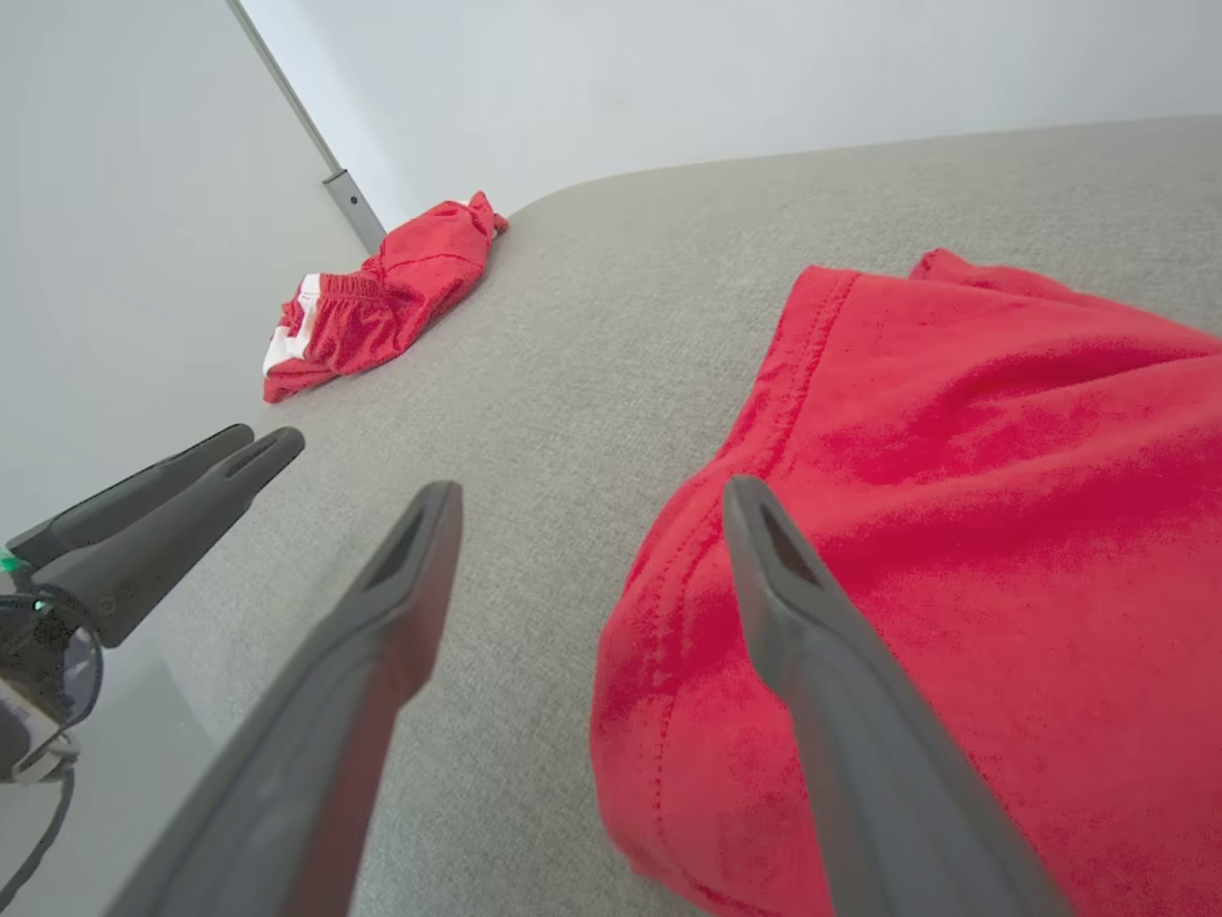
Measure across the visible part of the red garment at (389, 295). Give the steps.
Real size ≈ 18.8 cm
Edges: (264, 364), (494, 238)
Size in the image = √((494 − 264)² + (364 − 238)²) = 262 px
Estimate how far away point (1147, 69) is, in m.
0.427
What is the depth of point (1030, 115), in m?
0.488
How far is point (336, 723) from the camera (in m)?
0.068
